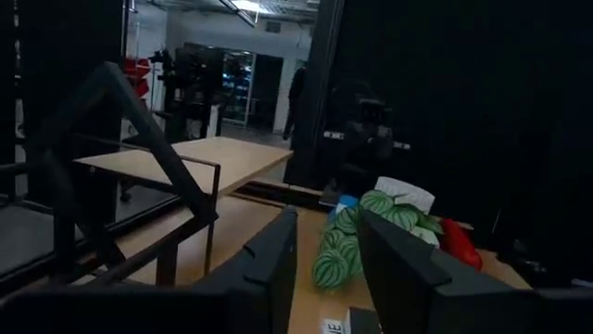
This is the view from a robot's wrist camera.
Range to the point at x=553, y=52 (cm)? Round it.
88 cm

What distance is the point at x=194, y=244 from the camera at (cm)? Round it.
52 cm

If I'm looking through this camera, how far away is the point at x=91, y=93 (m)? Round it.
0.32 m

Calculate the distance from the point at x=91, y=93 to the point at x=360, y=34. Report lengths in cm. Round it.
95 cm

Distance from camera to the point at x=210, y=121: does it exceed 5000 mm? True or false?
false

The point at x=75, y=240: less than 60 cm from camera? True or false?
true

